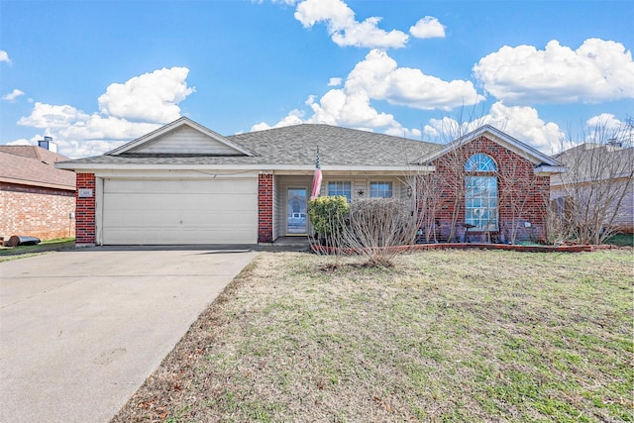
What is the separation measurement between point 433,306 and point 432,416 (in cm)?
227

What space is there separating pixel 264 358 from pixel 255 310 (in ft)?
4.17

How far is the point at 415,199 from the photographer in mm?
10461

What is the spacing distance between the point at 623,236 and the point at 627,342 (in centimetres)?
1429

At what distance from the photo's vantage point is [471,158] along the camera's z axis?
1166 cm

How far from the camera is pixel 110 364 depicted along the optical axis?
3.09 metres

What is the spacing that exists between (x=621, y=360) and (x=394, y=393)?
221 centimetres

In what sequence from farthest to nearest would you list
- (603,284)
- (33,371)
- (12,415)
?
(603,284) → (33,371) → (12,415)

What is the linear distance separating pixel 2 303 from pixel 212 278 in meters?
2.85

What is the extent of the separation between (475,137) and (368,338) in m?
10.0

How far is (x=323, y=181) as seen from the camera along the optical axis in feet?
42.4

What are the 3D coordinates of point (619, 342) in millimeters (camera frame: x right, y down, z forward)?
(2982, 1288, 3467)

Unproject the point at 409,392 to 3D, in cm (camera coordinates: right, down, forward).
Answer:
(69, 134, 261)

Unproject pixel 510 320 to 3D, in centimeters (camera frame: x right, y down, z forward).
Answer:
(222, 125, 404)

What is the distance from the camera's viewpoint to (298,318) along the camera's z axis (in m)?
4.07

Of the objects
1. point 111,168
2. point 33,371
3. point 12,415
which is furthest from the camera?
point 111,168

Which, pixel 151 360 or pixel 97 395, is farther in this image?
pixel 151 360

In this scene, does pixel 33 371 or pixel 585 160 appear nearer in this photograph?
pixel 33 371

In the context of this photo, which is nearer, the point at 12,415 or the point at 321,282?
the point at 12,415

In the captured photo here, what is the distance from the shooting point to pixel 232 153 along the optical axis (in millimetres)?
12453

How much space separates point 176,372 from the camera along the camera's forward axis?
290 centimetres

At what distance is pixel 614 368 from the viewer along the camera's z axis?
3.00 meters

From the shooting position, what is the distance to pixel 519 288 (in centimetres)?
539
